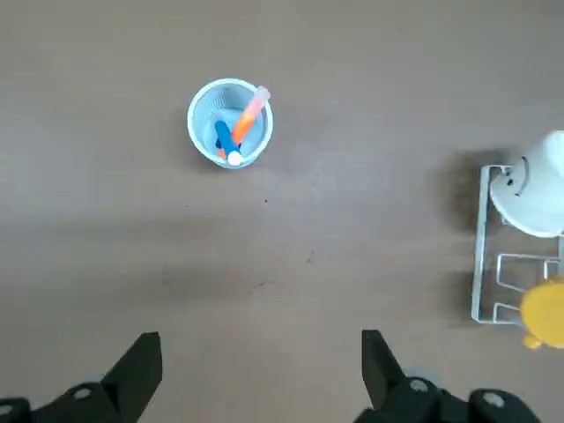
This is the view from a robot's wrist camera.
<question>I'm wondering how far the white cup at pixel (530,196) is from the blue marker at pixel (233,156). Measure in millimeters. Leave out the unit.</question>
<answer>321</answer>
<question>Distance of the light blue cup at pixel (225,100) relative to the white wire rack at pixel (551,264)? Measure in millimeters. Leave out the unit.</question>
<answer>519</answer>
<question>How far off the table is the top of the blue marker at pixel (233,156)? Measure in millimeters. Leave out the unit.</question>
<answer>118</answer>
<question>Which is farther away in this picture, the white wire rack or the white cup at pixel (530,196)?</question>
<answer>white wire rack</answer>
